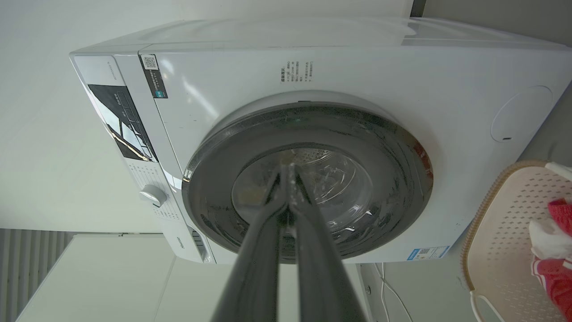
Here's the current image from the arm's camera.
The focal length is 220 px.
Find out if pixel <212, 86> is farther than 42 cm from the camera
no
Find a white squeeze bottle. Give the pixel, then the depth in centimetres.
white squeeze bottle not found
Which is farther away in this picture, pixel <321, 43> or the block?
not visible
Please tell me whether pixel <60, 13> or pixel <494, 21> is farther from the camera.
pixel <60, 13>
